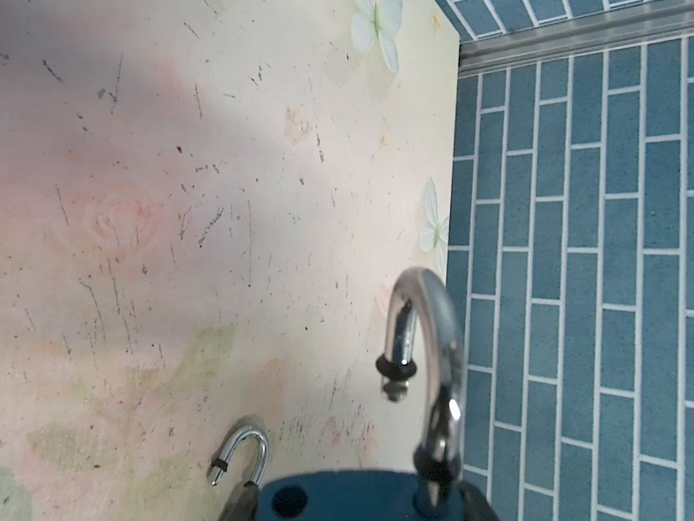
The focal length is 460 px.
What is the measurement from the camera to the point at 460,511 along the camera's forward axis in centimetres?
7.9

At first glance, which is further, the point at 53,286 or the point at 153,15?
the point at 153,15

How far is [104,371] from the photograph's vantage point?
23.4 cm

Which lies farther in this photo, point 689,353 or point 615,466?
point 615,466

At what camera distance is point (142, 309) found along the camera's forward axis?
24.9 cm

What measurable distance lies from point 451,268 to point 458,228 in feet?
0.178

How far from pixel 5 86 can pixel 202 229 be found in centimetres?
11.3

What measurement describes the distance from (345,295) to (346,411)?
0.307 ft

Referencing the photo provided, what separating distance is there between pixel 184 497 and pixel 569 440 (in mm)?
468

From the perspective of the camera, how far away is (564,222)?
1.909ft

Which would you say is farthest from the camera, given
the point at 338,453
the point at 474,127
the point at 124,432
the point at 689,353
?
the point at 474,127

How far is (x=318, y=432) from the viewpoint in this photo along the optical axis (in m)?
0.379

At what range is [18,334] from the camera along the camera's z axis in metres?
0.202

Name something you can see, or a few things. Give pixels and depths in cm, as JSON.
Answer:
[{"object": "blue padlock", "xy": [351, 518], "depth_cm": 7.8}]

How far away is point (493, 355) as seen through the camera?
2.038 ft

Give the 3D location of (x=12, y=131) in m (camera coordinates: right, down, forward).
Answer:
(-0.141, -0.051, 0.196)

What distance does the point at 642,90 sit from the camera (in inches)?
21.33

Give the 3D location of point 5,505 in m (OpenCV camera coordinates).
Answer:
(-0.143, 0.095, 0.201)
